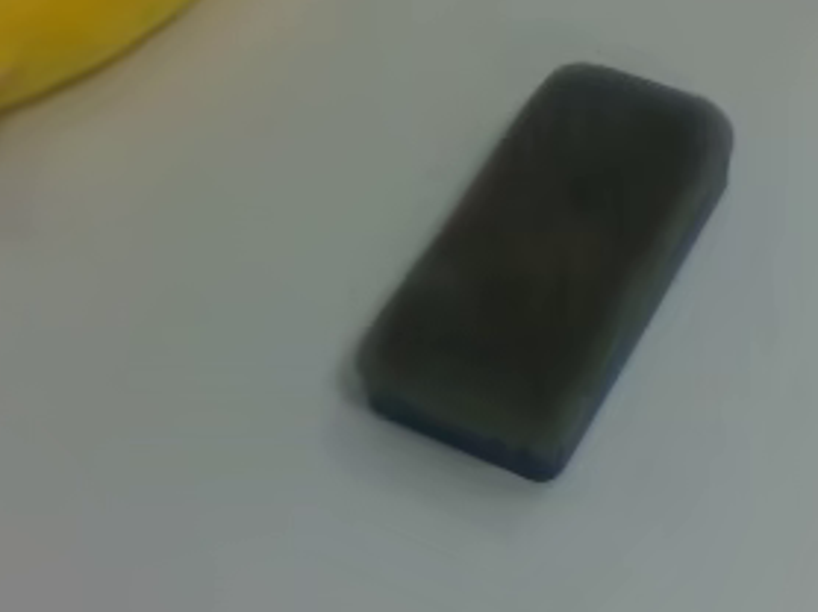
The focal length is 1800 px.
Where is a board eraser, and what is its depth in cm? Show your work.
Position in the image: (501, 339)
Opposite edges: (457, 208), (648, 319)
Size in pixels = √((648 - 457)² + (319 - 208)²) = 221 px
Actual size ≈ 5.5 cm
Depth = focal length · actual size / size in pixels = 1800 · 5.5 / 221 = 44.8 cm
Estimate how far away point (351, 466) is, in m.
0.423
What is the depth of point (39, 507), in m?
0.418
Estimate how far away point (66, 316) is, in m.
0.449
